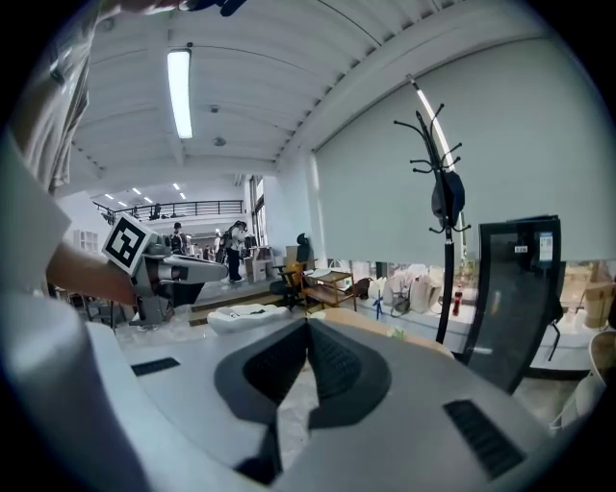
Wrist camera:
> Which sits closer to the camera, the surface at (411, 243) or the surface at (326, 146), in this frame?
the surface at (411, 243)
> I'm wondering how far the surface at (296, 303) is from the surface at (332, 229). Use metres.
about 1.27 m
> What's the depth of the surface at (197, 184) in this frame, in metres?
about 4.80 m
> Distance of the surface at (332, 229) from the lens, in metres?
about 2.10 m
